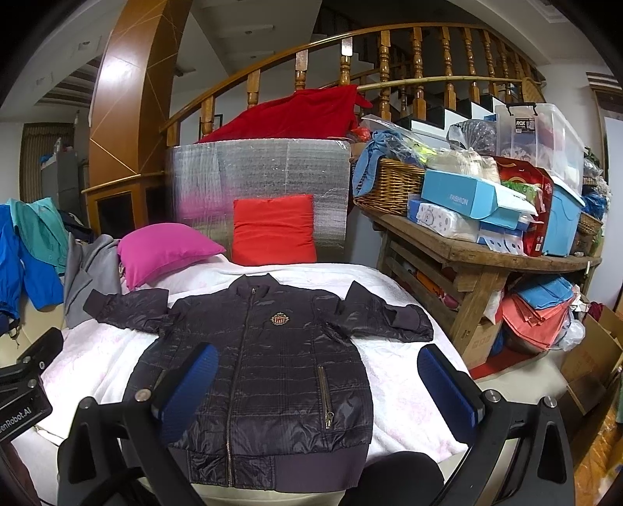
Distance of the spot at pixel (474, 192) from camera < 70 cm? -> Yes
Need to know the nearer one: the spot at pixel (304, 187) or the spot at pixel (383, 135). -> The spot at pixel (383, 135)
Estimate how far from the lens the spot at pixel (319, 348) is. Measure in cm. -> 53.2 cm
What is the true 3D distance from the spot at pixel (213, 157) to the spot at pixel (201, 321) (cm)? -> 89.9 cm
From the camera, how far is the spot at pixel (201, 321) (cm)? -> 60.1 cm
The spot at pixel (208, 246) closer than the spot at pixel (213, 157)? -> Yes
